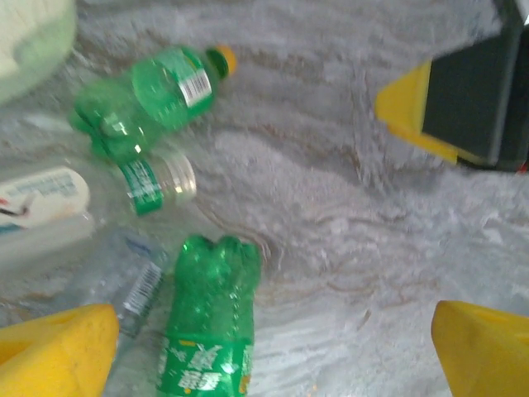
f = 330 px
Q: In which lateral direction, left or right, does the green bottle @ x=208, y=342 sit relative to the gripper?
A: Left, judging by the image.
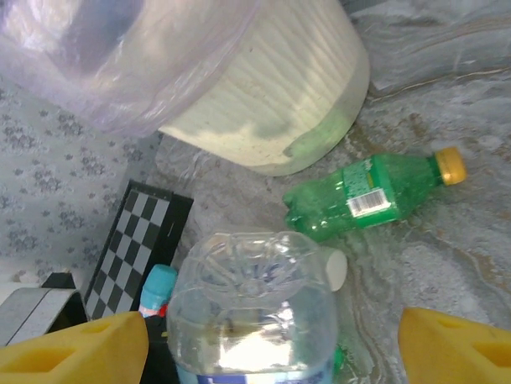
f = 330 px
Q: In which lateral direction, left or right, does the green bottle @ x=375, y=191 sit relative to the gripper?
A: Right, judging by the image.
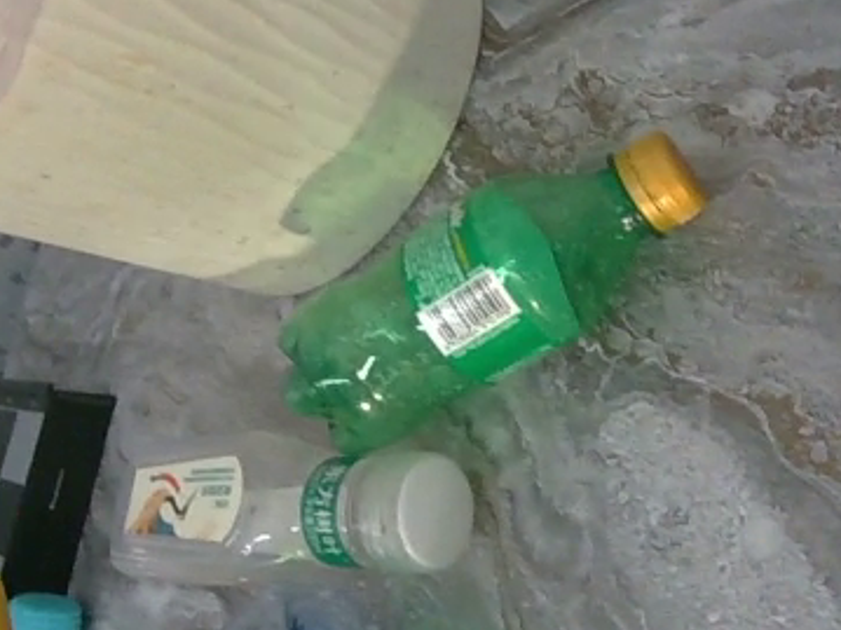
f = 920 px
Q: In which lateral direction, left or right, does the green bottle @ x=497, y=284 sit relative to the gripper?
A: Right, judging by the image.
